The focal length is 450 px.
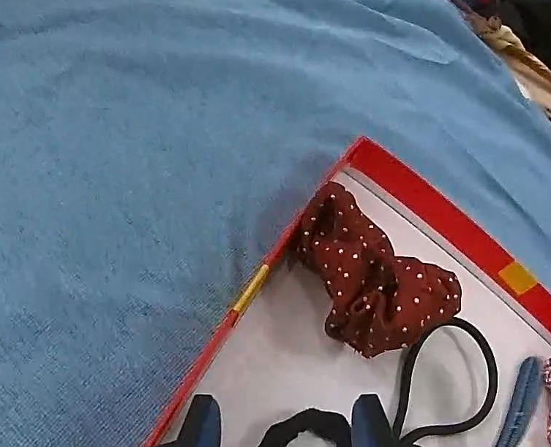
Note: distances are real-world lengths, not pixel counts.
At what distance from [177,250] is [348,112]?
0.18 meters

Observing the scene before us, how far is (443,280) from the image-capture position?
18.7 centimetres

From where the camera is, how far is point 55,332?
149 mm

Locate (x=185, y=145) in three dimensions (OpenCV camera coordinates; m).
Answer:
(-0.046, -0.041, 0.227)

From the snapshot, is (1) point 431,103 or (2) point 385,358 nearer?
(2) point 385,358

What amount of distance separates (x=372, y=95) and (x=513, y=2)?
446 mm

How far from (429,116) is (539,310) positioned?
0.19 metres

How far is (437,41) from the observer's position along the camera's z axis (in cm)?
44.7

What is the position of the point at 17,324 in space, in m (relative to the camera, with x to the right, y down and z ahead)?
(-0.097, 0.034, 0.145)

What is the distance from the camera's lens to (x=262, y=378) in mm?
170

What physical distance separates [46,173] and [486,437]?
25.5 cm

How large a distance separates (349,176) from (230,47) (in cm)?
12.3

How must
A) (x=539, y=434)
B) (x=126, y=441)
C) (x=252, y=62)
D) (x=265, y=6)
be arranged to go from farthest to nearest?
(x=265, y=6)
(x=252, y=62)
(x=539, y=434)
(x=126, y=441)

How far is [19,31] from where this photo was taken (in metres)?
0.23

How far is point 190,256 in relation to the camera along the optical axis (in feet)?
0.63

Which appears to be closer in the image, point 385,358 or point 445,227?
point 385,358

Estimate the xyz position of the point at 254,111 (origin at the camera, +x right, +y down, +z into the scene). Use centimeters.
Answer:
(-1.3, -6.8, 26.6)

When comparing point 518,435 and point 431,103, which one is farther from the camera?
point 431,103

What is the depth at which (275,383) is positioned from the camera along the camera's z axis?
0.17m

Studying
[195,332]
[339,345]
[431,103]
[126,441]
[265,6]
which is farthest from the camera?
[431,103]

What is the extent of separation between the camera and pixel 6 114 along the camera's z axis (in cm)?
19.5

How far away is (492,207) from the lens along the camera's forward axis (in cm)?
33.5

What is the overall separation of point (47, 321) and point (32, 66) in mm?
155
